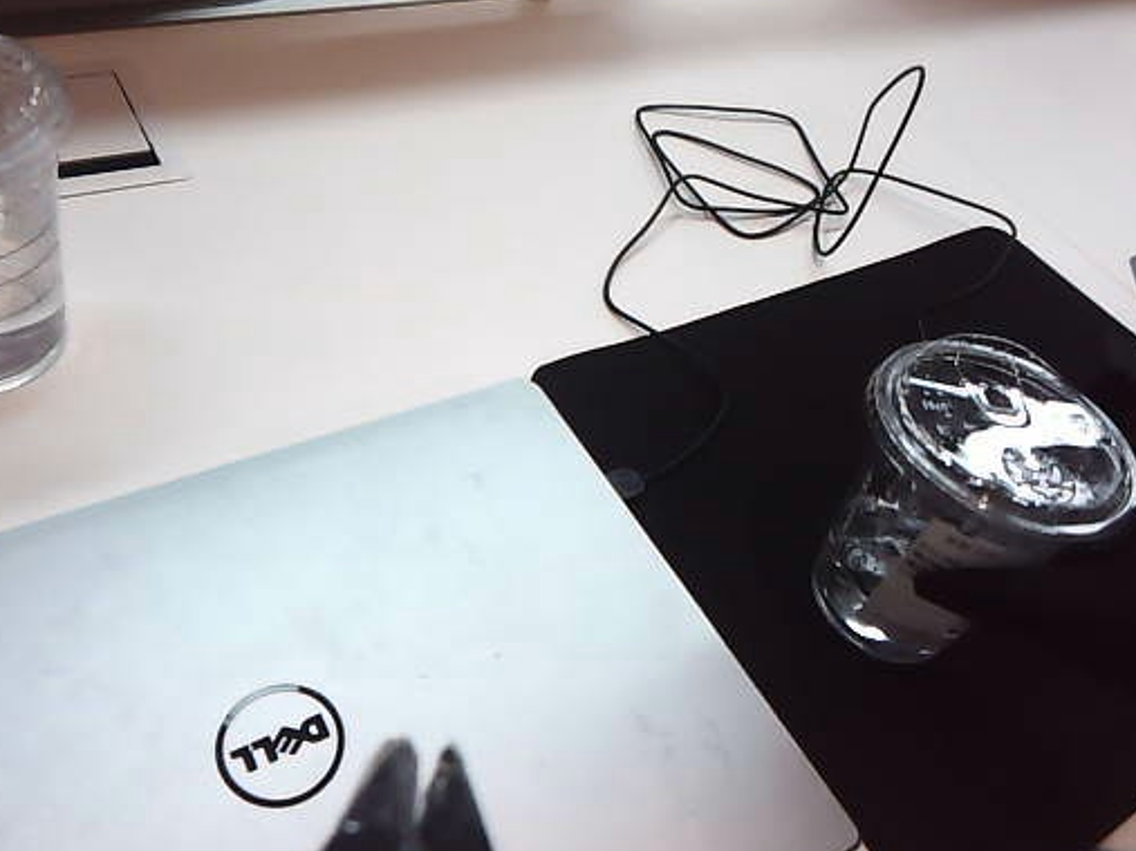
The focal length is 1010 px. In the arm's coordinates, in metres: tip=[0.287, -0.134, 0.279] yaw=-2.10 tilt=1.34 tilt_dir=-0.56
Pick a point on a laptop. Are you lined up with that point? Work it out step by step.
Laptop: pixel (117, 704)
Spot straight below the gripper: below the image
Gap right in the image ≈ -0.094 m
Gap up in the image ≈ 0.128 m
Image right, in the arm's axes = (cos(yaw), sin(yaw)) = (cos(-2.10), sin(-2.10)) = (-0.505, -0.863)
Image up, in the arm's axes = (-sin(yaw), cos(yaw)) = (0.863, -0.505)
Move = gap right × image right + gap up × image up = -0.094 × (-0.505, -0.863) + 0.128 × (0.863, -0.505) = (0.158, 0.016) m
Target = tip + move = (0.287, -0.134) + (0.158, 0.016) = (0.445, -0.118) m
Length of the move = √(0.158² + 0.016²) = 0.159 m
Lined up (within 0.02 m)? 0.159 ≥ 0.02, so no
